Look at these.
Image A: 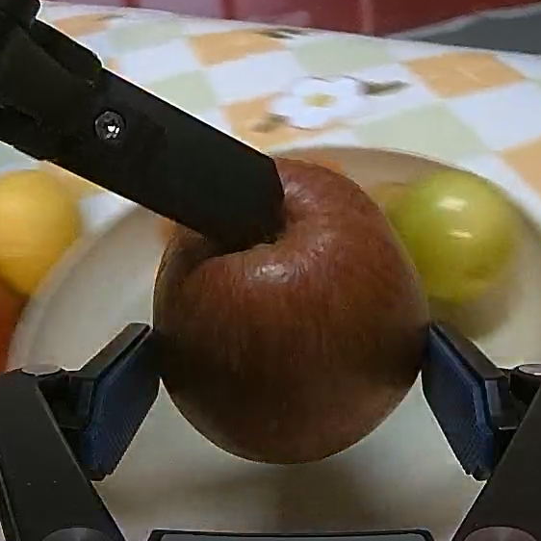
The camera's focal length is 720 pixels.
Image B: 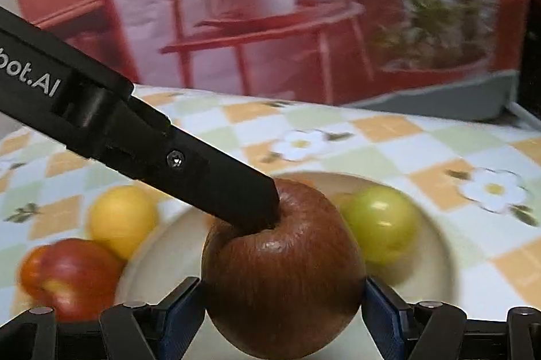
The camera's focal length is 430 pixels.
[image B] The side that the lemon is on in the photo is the left.
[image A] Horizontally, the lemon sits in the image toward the left.
